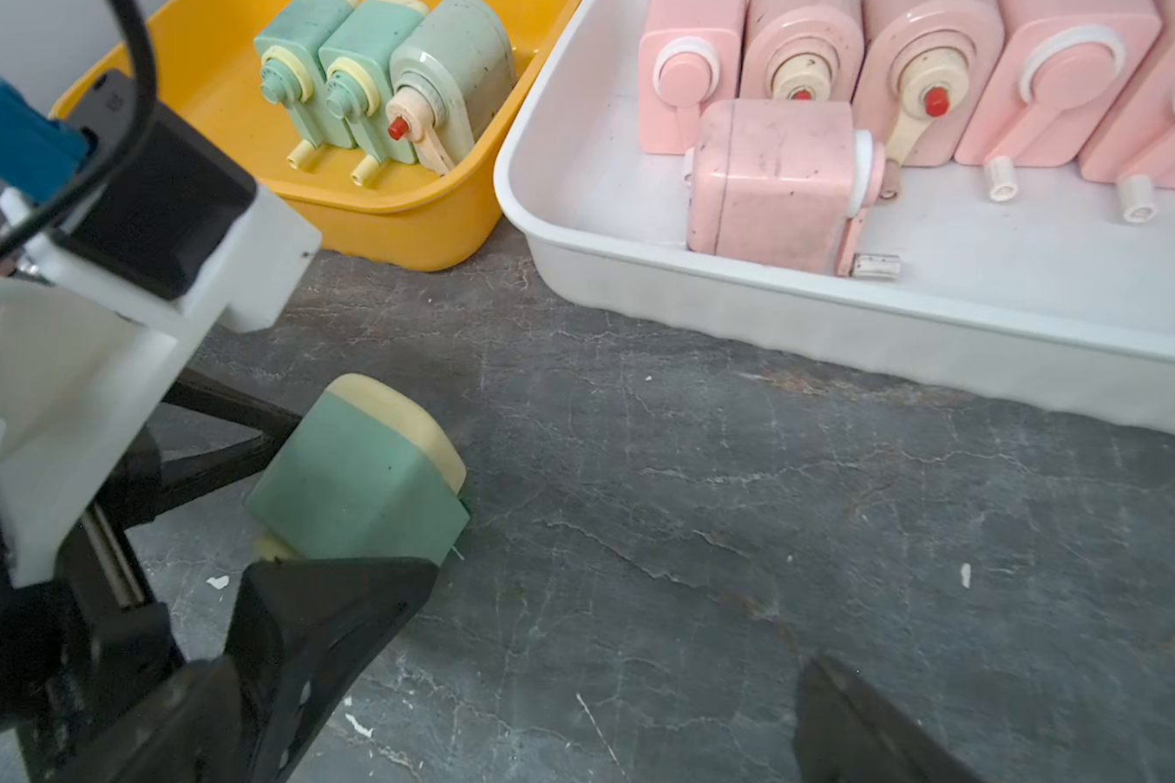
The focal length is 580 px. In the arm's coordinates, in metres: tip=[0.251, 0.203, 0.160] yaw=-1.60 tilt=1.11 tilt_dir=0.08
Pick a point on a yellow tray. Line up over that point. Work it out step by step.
Yellow tray: pixel (417, 221)
Spot straight below the gripper: (602, 757)
Offset right in the image ≈ -0.074 m
Offset up in the image ≈ 0.219 m
Image right, in the arm's axes = (cos(yaw), sin(yaw)) = (cos(-1.60), sin(-1.60)) = (-0.029, -1.000)
Image up, in the arm's axes = (-sin(yaw), cos(yaw)) = (1.000, -0.029)
Move = offset right × image right + offset up × image up = -0.074 × (-0.029, -1.000) + 0.219 × (1.000, -0.029) = (0.221, 0.068) m
Goal = tip + move = (0.251, 0.203) + (0.221, 0.068) = (0.472, 0.271) m
Distance to move = √(0.221² + 0.068²) = 0.231 m
Lined up already (within 0.02 m)? 0.231 ≥ 0.02, so no
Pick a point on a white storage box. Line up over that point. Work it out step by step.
White storage box: pixel (1001, 326)
Spot straight below the gripper: (602, 757)
Offset right in the image ≈ 0.151 m
Offset up in the image ≈ 0.110 m
Image right, in the arm's axes = (cos(yaw), sin(yaw)) = (cos(-1.60), sin(-1.60)) = (-0.029, -1.000)
Image up, in the arm's axes = (-sin(yaw), cos(yaw)) = (1.000, -0.029)
Move = offset right × image right + offset up × image up = 0.151 × (-0.029, -1.000) + 0.110 × (1.000, -0.029) = (0.106, -0.154) m
Goal = tip + move = (0.251, 0.203) + (0.106, -0.154) = (0.357, 0.049) m
Distance to move = √(0.106² + (-0.154)²) = 0.187 m
Lined up already (within 0.02 m)? 0.187 ≥ 0.02, so no
